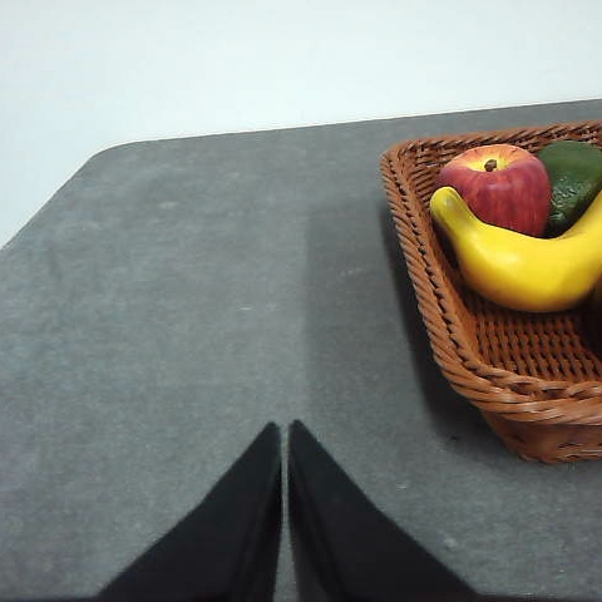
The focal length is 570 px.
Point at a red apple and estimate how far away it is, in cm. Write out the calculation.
Position in the image: (499, 178)
Edges: (445, 165), (550, 200)
Size in pixels = √((550 − 445)² + (200 − 165)²) = 111 px
Real size ≈ 6.4 cm
Depth = focal length × real size / size in pixels = 570 × 6.4 / 111 = 32.9 cm
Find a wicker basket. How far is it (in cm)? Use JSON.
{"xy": [558, 404], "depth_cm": 19.9}
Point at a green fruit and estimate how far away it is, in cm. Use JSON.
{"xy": [578, 168], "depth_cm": 36.4}
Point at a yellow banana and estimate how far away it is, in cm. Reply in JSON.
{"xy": [524, 272], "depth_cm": 29.3}
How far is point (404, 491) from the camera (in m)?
0.25
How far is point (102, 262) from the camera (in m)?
0.45
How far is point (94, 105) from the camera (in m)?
0.69
